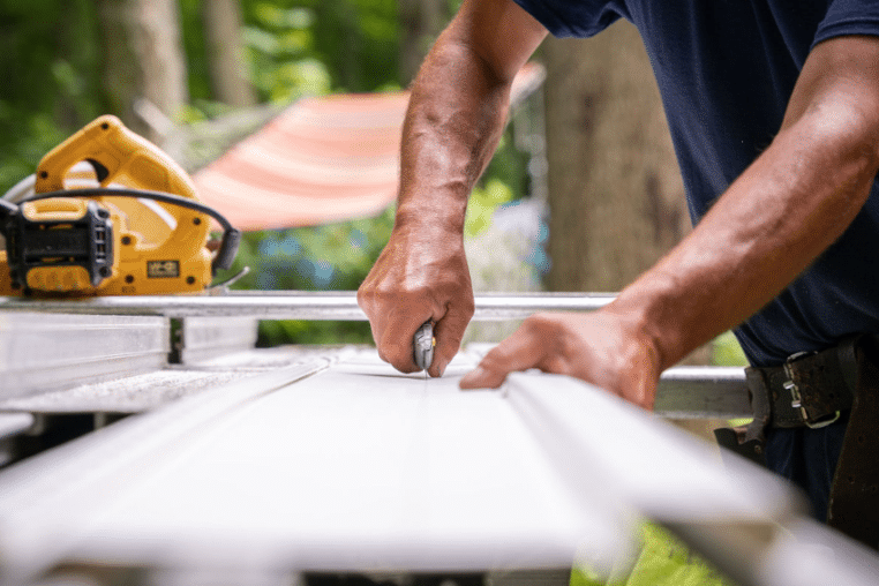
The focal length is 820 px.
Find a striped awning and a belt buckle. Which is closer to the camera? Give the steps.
Striped awning: pixel (318, 162), depth ≈ 205.7 cm
Belt buckle: pixel (798, 393), depth ≈ 60.4 cm
Compare the depths: 60.4 < 205.7
Closer: belt buckle
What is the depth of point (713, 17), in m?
0.61
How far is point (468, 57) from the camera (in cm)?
70.8
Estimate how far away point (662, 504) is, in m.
0.27
